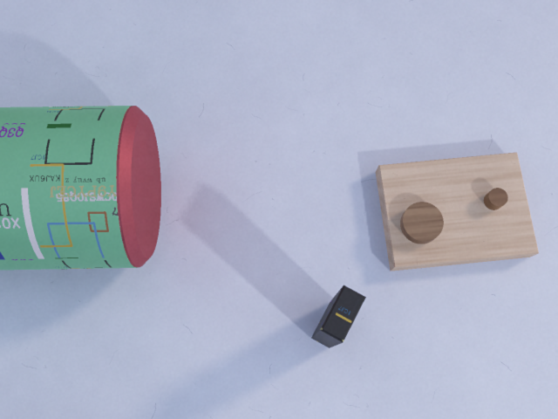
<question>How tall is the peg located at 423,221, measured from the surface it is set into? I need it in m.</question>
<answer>0.007</answer>
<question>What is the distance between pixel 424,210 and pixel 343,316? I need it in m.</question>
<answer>0.085</answer>
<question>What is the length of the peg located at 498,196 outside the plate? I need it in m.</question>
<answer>0.008</answer>
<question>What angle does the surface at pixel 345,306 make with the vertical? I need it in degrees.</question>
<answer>90</answer>
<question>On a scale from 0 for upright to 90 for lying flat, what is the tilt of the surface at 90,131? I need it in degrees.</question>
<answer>67</answer>
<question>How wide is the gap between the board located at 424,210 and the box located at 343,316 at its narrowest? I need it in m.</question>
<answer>0.030</answer>
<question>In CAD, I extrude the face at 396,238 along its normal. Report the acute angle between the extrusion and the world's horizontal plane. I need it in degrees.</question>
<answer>90</answer>
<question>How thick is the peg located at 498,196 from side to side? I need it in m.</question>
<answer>0.010</answer>
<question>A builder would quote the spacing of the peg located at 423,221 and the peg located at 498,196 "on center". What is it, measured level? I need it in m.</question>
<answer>0.040</answer>
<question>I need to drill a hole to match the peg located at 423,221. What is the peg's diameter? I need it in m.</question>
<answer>0.020</answer>
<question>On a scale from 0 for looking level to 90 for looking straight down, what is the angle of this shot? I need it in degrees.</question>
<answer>75</answer>
